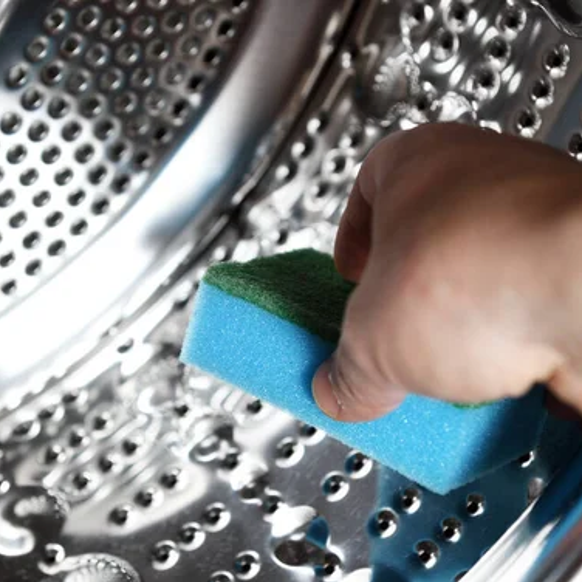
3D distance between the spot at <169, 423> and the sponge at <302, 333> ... 10.1 centimetres
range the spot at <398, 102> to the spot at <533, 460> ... 14.7 centimetres
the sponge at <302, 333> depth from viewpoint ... 48.6 centimetres
